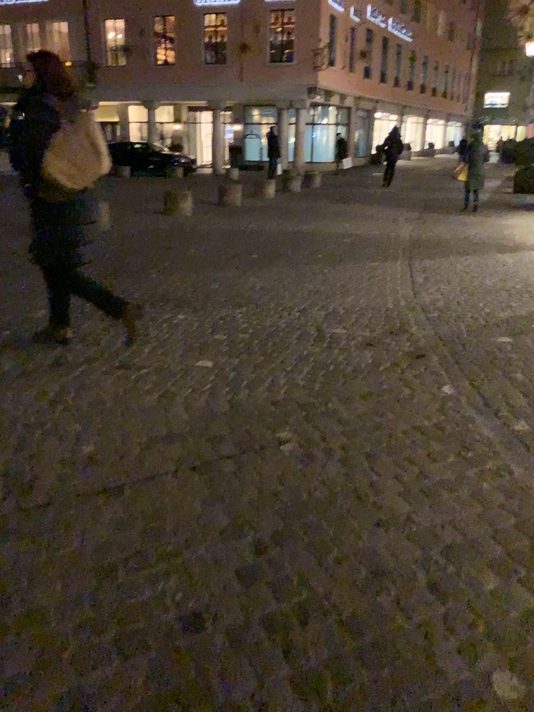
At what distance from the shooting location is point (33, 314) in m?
4.40

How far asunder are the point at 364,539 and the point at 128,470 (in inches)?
38.4

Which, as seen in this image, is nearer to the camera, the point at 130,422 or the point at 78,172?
the point at 130,422

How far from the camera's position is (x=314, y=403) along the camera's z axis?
116 inches

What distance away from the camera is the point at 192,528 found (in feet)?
6.52

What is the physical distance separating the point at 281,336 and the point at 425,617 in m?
2.50

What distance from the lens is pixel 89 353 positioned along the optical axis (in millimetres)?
3600

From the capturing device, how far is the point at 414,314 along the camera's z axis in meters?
4.52

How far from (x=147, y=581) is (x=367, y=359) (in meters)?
2.14

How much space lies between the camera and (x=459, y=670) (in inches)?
57.1

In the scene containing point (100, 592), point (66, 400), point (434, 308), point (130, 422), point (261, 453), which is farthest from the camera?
point (434, 308)

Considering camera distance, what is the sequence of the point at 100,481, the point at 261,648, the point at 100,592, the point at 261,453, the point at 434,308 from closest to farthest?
1. the point at 261,648
2. the point at 100,592
3. the point at 100,481
4. the point at 261,453
5. the point at 434,308

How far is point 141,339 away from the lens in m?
3.85

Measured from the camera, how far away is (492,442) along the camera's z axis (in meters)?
2.59

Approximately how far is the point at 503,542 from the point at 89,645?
4.27 feet

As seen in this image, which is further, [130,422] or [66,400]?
[66,400]

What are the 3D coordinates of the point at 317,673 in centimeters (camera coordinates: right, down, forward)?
(13, 79, 144)

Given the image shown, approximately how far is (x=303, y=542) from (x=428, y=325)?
8.77ft

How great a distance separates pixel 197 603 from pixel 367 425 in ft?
4.25

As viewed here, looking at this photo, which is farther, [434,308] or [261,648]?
[434,308]

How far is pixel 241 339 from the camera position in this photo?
12.7ft

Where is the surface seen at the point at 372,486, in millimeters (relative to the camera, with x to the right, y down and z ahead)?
(404, 524, 2232)

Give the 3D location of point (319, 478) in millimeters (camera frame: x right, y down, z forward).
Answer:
(209, 504, 2283)
